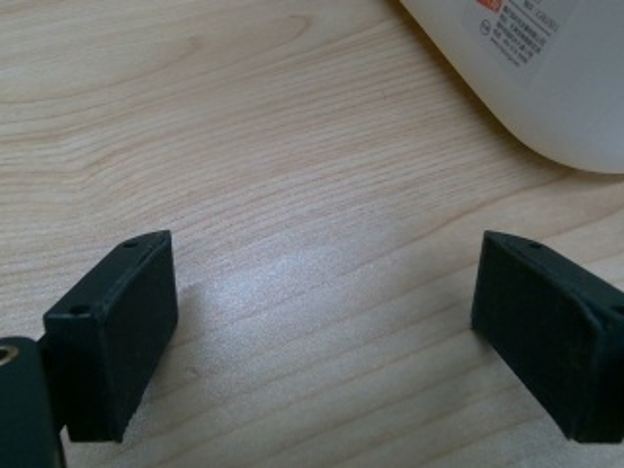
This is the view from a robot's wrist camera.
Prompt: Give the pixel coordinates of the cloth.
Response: Cloth not found.

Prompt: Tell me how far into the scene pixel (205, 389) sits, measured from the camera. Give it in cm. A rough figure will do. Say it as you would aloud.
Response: Ten centimetres.

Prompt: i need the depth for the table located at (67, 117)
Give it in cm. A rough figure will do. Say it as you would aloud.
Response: Fourteen centimetres.

